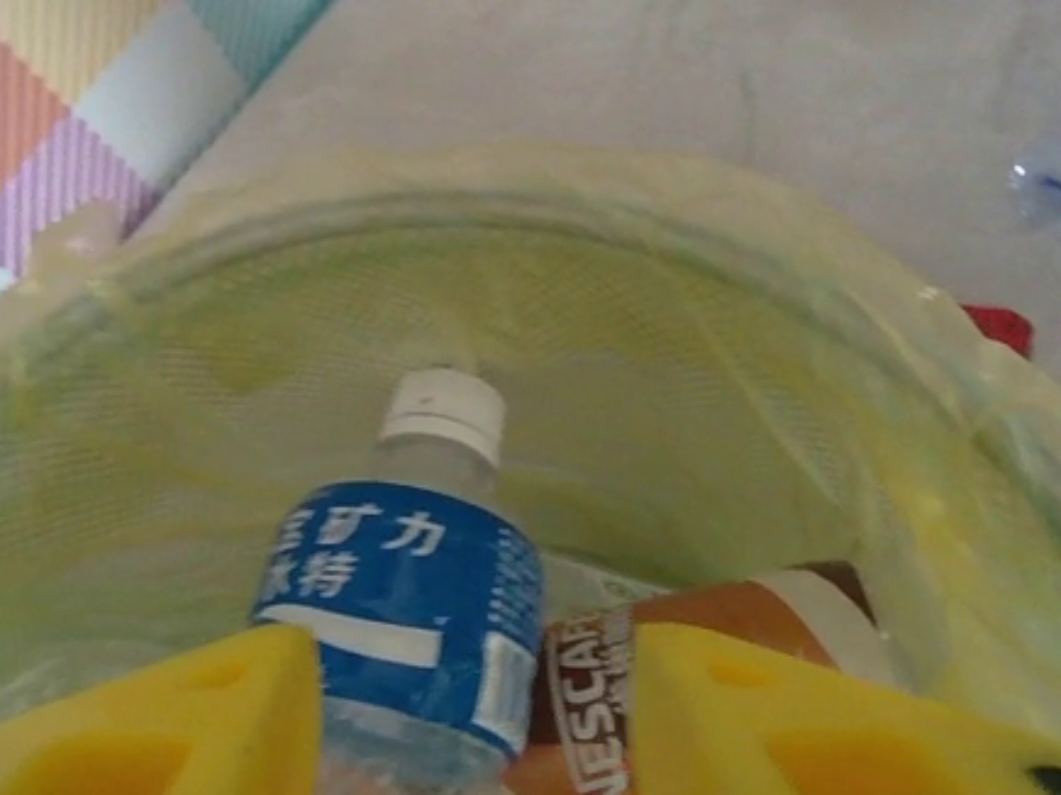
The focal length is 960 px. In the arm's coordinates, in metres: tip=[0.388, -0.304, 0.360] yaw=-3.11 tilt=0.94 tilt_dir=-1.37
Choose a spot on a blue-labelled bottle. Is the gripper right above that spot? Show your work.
Blue-labelled bottle: at (408, 613)
Spot straight below the gripper: (607, 739)
Offset right in the image: about -0.034 m
Offset up in the image: about 0.021 m
Image right, in the arm's axes = (cos(yaw), sin(yaw)) = (cos(-3.11), sin(-3.11)) = (-1.000, -0.032)
Image up, in the arm's axes = (-sin(yaw), cos(yaw)) = (0.032, -1.000)
Move = offset right * image right + offset up * image up = -0.034 * (-1.000, -0.032) + 0.021 * (0.032, -1.000) = (0.035, -0.020) m
Goal = tip + move = (0.388, -0.304) + (0.035, -0.020) = (0.423, -0.324) m
Distance to move = sqrt(0.035^2 + (-0.020)^2) = 0.040 m
Lined up (within 0.02 m)? 0.040 >= 0.02, so no
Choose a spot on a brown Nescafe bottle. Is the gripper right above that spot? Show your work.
Brown Nescafe bottle: at (591, 720)
Spot straight below the gripper: (607, 739)
Offset right in the image: about -0.004 m
Offset up in the image: about 0.004 m
Image right, in the arm's axes = (cos(yaw), sin(yaw)) = (cos(-3.11), sin(-3.11)) = (-1.000, -0.032)
Image up, in the arm's axes = (-sin(yaw), cos(yaw)) = (0.032, -1.000)
Move = offset right * image right + offset up * image up = -0.004 * (-1.000, -0.032) + 0.004 * (0.032, -1.000) = (0.004, -0.004) m
Goal = tip + move = (0.388, -0.304) + (0.004, -0.004) = (0.392, -0.308) m
Distance to move = sqrt(0.004^2 + (-0.004)^2) = 0.006 m
Lined up (within 0.02 m)? 0.006 < 0.02, so yes
